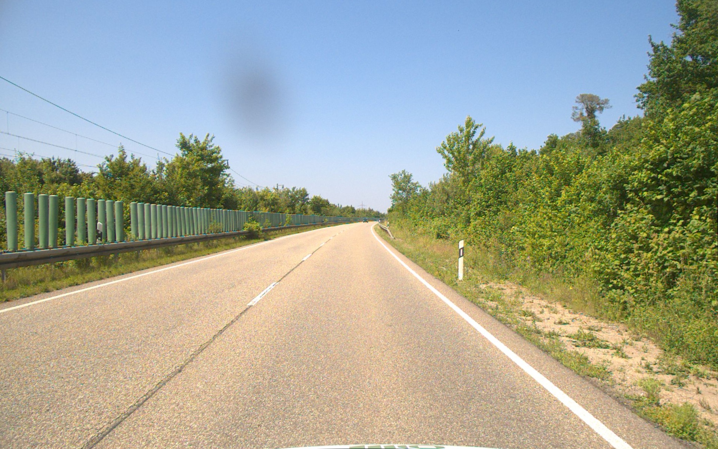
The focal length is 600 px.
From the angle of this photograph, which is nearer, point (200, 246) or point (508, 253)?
point (508, 253)

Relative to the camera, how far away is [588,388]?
5.67 m

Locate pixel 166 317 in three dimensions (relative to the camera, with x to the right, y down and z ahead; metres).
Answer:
(-3.00, 1.40, 9.16)

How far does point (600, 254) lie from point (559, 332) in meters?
3.85

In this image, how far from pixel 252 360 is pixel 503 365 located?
2711mm

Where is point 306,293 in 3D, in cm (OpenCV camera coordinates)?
(-121, 142, 1240)

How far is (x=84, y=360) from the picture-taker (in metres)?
6.27

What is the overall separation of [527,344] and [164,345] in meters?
4.49

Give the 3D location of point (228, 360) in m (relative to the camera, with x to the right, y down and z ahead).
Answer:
(-1.45, 1.42, 6.41)

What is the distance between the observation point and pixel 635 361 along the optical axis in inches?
291

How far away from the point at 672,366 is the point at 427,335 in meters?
3.02

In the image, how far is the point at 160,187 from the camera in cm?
3180

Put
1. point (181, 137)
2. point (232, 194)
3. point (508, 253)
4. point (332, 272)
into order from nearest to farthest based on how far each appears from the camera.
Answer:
point (332, 272) < point (508, 253) < point (181, 137) < point (232, 194)

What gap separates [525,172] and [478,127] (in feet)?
24.9

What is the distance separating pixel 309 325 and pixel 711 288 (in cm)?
611

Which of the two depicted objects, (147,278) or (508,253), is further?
(508,253)

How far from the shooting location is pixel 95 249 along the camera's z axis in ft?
53.4

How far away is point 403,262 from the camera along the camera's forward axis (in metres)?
22.1

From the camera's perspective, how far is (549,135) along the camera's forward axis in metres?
75.6

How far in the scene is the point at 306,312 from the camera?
9.84 metres

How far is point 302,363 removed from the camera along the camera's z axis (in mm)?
6438

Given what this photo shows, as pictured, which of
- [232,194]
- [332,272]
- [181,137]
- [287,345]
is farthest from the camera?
[232,194]

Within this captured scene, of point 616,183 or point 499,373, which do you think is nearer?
point 499,373
